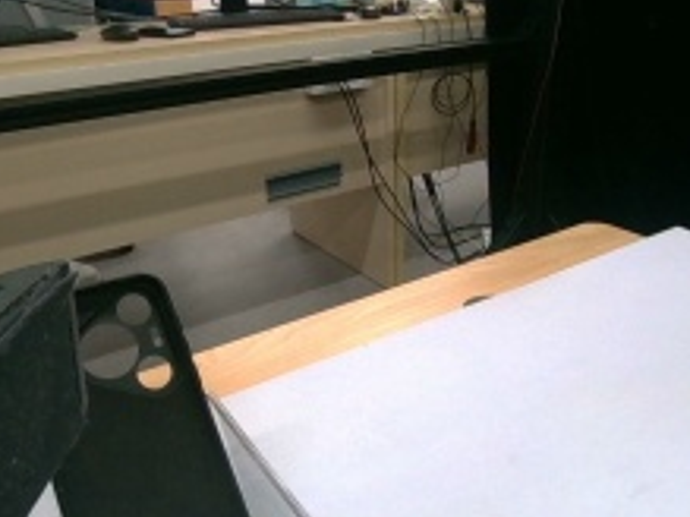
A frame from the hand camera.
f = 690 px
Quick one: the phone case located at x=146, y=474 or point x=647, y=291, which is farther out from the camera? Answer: Point x=647, y=291
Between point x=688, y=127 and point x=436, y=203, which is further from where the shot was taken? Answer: Point x=436, y=203
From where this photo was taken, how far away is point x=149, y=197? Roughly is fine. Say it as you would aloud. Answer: One thousand four hundred ninety-nine millimetres
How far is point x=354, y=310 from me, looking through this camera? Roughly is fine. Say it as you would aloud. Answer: Six hundred eighteen millimetres
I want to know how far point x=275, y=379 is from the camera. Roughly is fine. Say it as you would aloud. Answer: Four hundred eighty-six millimetres
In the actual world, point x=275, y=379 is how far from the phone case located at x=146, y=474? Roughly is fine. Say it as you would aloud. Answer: One hundred seventy millimetres
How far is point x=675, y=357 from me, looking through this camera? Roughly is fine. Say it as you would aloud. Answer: Four hundred ninety-eight millimetres
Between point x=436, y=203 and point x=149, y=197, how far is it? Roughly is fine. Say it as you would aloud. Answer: Eight hundred seventy-three millimetres
